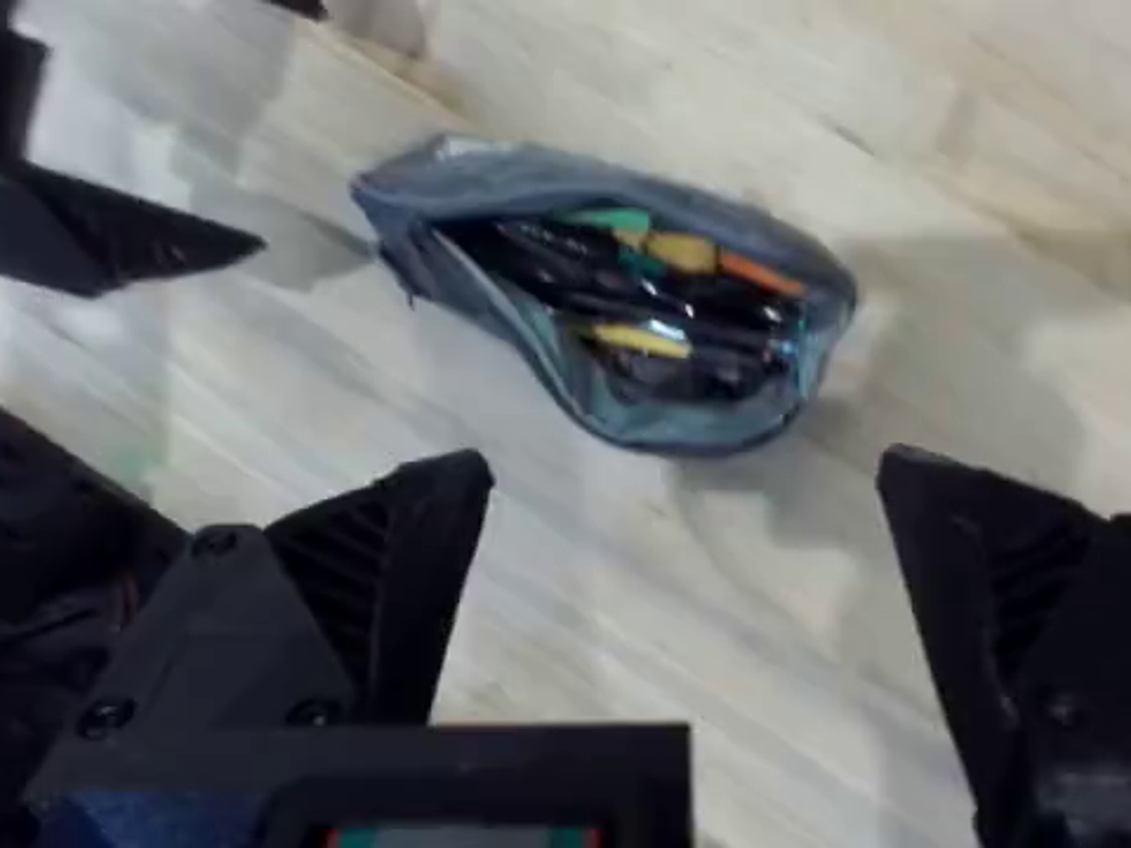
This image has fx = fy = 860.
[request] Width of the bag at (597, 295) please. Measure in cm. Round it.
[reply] About 10 cm
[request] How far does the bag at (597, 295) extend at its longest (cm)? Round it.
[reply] About 21 cm
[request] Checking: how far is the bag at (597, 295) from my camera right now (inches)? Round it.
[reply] About 16 in
